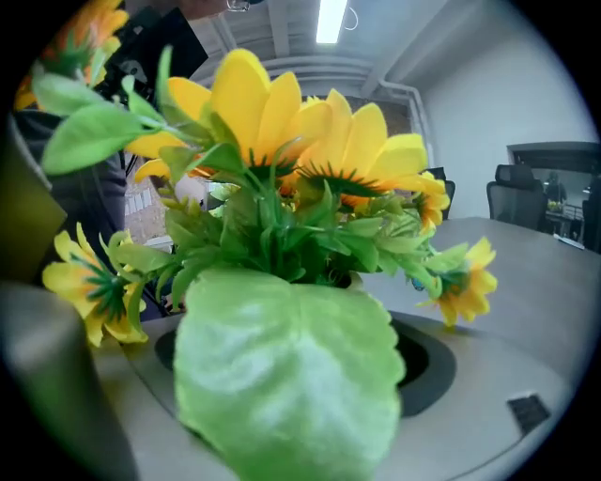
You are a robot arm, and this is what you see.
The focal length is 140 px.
Work out how far the point at (184, 181) is from the camera's viewpoint.

1.61 m.

What distance separates the point at (194, 194) from the camera?

I'd estimate 1.68 m.

How far is the point at (194, 194) located from the point at (184, 181)?

roughly 0.28 m

